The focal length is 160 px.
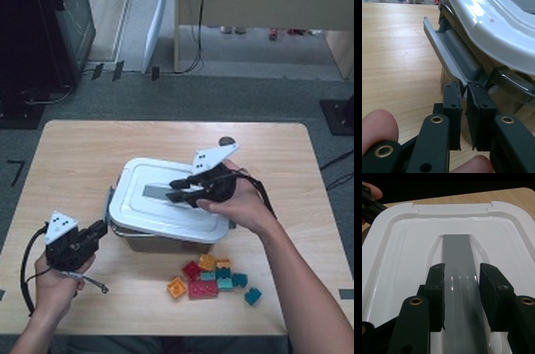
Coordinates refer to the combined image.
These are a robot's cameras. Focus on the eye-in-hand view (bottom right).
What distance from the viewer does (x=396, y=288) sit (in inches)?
4.00

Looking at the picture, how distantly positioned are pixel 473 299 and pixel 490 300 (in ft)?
0.051

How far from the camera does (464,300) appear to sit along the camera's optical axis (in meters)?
0.089

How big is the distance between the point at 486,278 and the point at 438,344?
41 mm

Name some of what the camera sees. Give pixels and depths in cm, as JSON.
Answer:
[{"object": "grey lid handle", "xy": [458, 249], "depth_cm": 11.9}]

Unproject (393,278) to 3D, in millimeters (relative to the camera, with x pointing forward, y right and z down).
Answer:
(108, -38, 8)

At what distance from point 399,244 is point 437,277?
0.253 feet

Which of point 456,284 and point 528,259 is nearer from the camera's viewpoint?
point 456,284

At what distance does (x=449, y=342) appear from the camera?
0.076 metres

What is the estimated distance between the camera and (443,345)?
7.5cm

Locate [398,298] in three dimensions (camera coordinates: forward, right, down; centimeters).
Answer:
(9.7, -3.1, 1.9)

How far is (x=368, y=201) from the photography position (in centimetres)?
22.0

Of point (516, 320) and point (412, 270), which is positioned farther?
point (412, 270)

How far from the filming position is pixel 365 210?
0.206m

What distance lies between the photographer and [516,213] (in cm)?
16.3

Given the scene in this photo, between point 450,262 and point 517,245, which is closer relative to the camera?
point 450,262

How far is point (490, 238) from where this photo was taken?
0.462 ft

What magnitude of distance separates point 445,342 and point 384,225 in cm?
12.9
